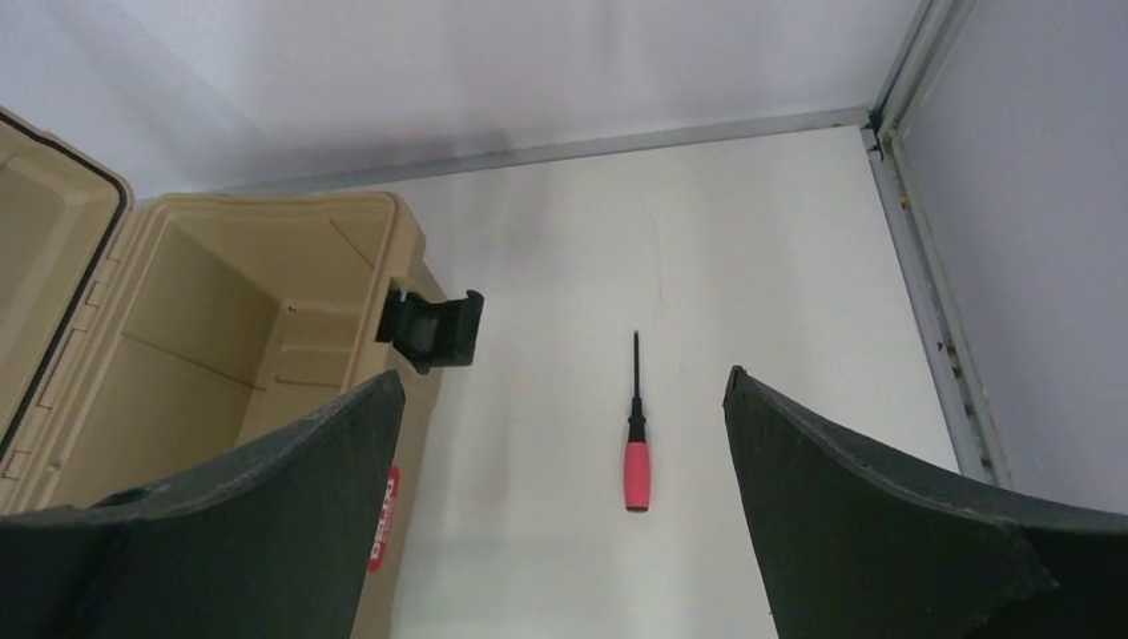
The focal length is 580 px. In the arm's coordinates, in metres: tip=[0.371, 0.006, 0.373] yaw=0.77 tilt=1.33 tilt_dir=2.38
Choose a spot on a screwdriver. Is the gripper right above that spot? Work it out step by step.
Screwdriver: at (636, 465)
Where the gripper would land: (639, 523)
Error right in the image ≈ 0.001 m
Error up in the image ≈ 0.043 m
Image right, in the arm's axes = (cos(yaw), sin(yaw)) = (cos(0.77), sin(0.77)) = (0.718, 0.696)
Image up, in the arm's axes = (-sin(yaw), cos(yaw)) = (-0.696, 0.718)
Move = error right × image right + error up × image up = 0.001 × (0.718, 0.696) + 0.043 × (-0.696, 0.718) = (-0.029, 0.032) m
New position = tip + move = (0.371, 0.006) + (-0.029, 0.032) = (0.342, 0.038) m
Length of the move = √((-0.029)² + 0.032²) = 0.043 m
Lined up (within 0.02 m)? 0.043 ≥ 0.02, so no
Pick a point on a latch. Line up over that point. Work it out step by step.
Latch: at (428, 332)
Where the gripper would land: (639, 523)
Error right in the image ≈ -0.140 m
Error up in the image ≈ 0.122 m
Image right, in the arm's axes = (cos(yaw), sin(yaw)) = (cos(0.77), sin(0.77)) = (0.718, 0.696)
Image up, in the arm's axes = (-sin(yaw), cos(yaw)) = (-0.696, 0.718)
Move = error right × image right + error up × image up = -0.140 × (0.718, 0.696) + 0.122 × (-0.696, 0.718) = (-0.185, -0.010) m
New position = tip + move = (0.371, 0.006) + (-0.185, -0.010) = (0.186, -0.004) m
Length of the move = √((-0.185)² + (-0.010)²) = 0.185 m
Lined up to begin with (within 0.02 m)? 0.185 ≥ 0.02, so no
